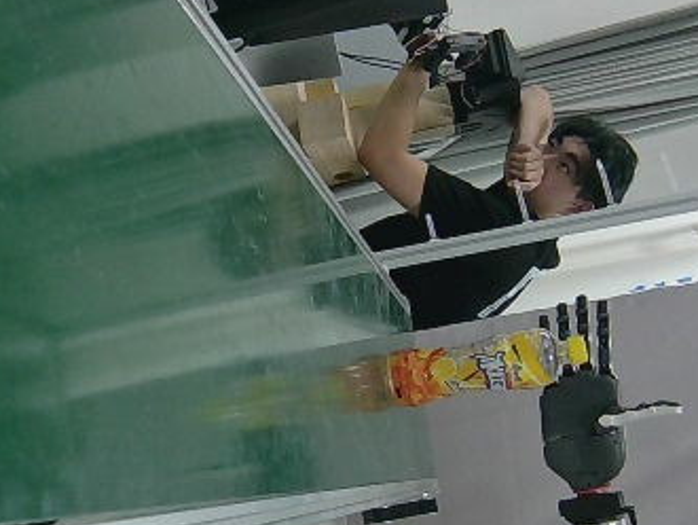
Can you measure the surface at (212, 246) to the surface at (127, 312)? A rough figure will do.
~131 mm
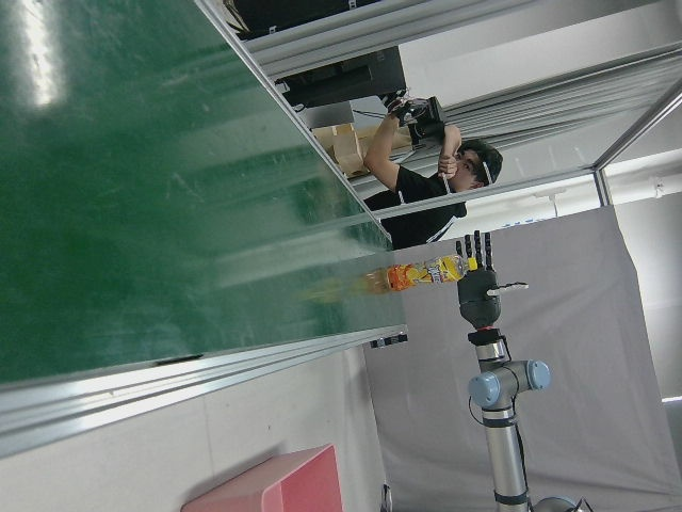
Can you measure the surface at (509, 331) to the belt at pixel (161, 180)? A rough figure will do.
~1614 mm
